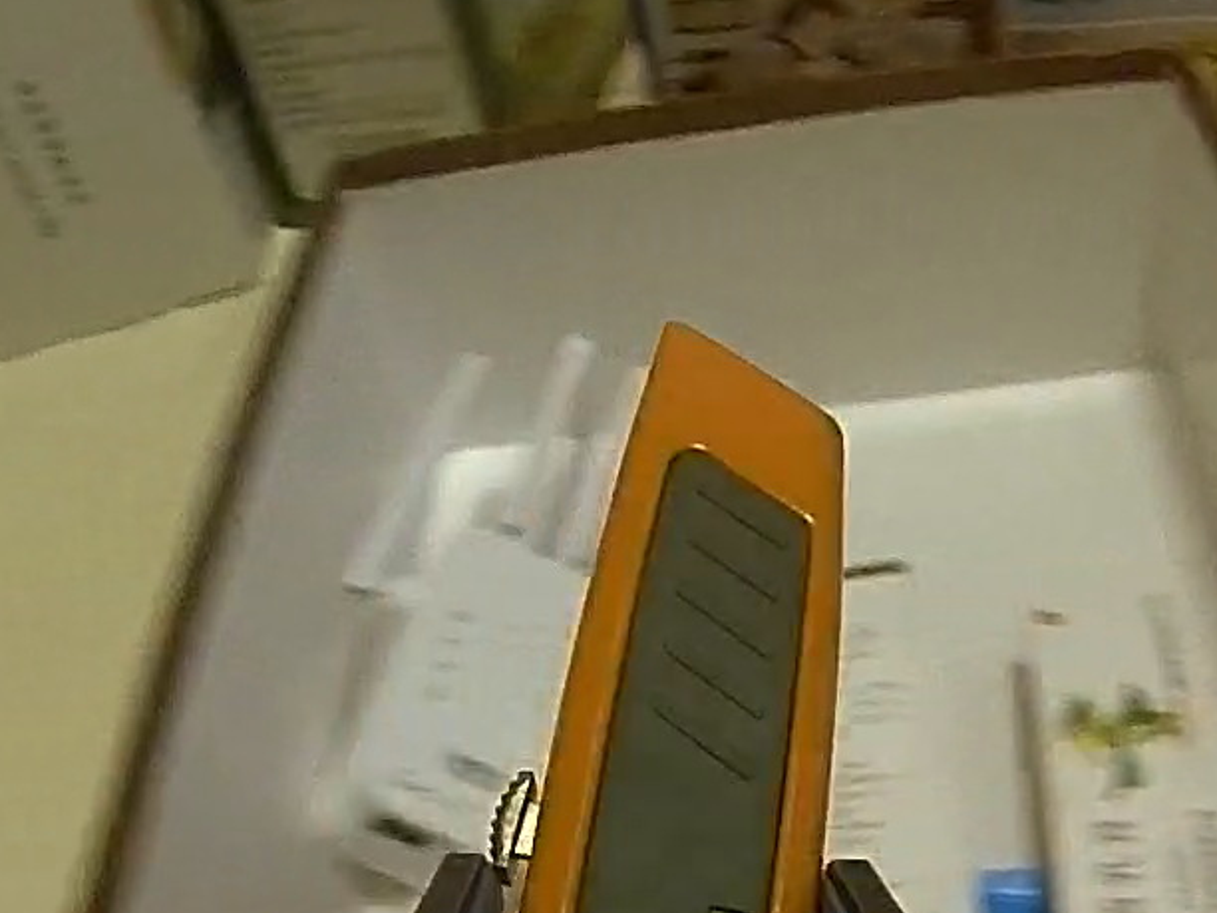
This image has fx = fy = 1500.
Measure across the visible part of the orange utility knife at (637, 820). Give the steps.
True size: about 2.6 cm
Opposite edges: (538, 805), (821, 850)
Apparent size = sqrt((821 - 538)^2 + (850 - 805)^2) = 287 px
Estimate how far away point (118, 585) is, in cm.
48.1
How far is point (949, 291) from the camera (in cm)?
43.7
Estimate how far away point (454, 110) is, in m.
0.557
